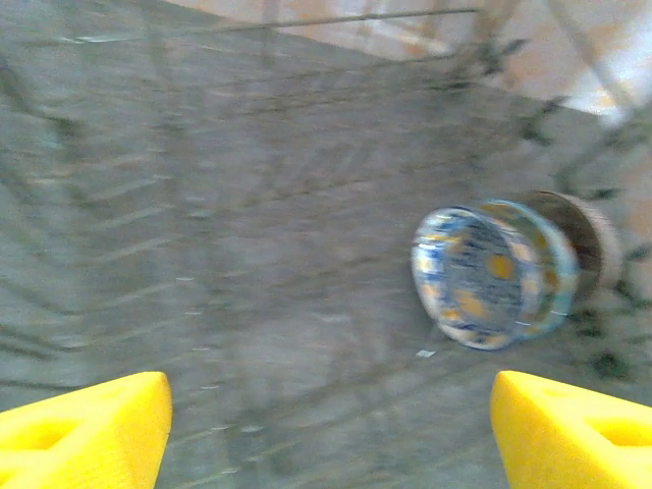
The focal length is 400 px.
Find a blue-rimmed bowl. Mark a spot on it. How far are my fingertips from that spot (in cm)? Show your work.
Where the fingertips would meet: at (331, 390), depth ≈ 9.3 cm
Blue-rimmed bowl: at (476, 272), depth ≈ 36.7 cm
Forward = object depth - fingertip depth = 36.7 - 9.3 = 27.4 cm
Right of the fingertips ≈ 13.5 cm
Down from the fingertips ≈ -0.6 cm
Straight-line distance = sqrt(forward^2 + right^2 + down^2) = sqrt(27.4^2 + 13.5^2 + (-0.6)^2) = 30.6 cm
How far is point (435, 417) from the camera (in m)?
0.364
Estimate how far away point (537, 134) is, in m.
0.424
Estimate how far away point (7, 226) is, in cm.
36.2
